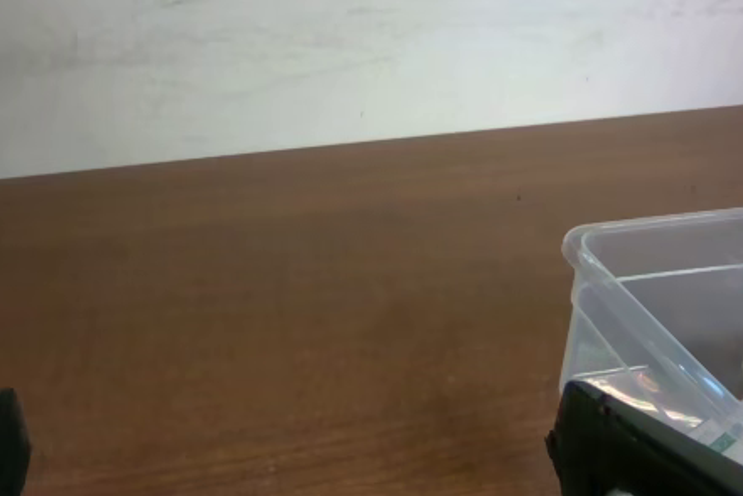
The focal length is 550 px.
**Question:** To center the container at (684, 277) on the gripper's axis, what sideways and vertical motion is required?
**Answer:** The gripper should go 20.4cm right and 7.9cm down.

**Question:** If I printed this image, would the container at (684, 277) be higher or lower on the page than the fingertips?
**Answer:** The container at (684, 277) is higher in the image.

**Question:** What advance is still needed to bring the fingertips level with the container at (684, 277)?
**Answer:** Approximately 17.0cm.

